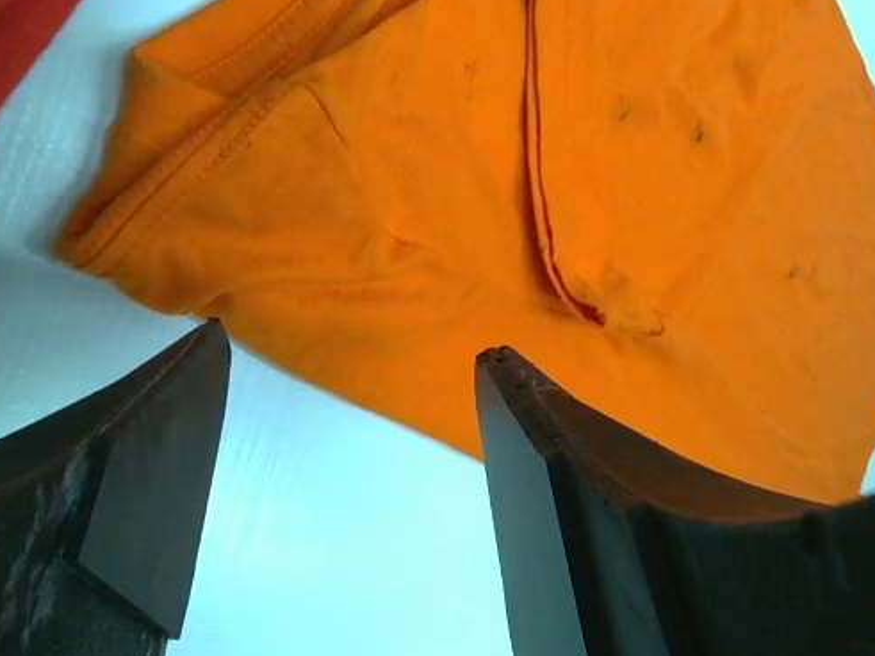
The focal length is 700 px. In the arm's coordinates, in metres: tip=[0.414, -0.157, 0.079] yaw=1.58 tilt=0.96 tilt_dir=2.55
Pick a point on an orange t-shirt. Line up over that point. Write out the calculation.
Orange t-shirt: pixel (519, 161)
Where the gripper would land: (234, 325)
Error right in the picture ≈ 0.110 m
Error up in the picture ≈ 0.046 m
Picture right, in the arm's axes = (cos(yaw), sin(yaw)) = (cos(1.58), sin(1.58)) = (-0.009, 1.000)
Picture up, in the arm's axes = (-sin(yaw), cos(yaw)) = (-1.000, -0.009)
Move = error right · picture right + error up · picture up = 0.110 · (-0.009, 1.000) + 0.046 · (-1.000, -0.009) = (-0.047, 0.110) m
New position = tip + move = (0.414, -0.157) + (-0.047, 0.110) = (0.367, -0.047) m
Distance to move = √((-0.047)² + 0.110²) = 0.120 m
Lined up before the move (within 0.02 m)? 0.120 ≥ 0.02, so no
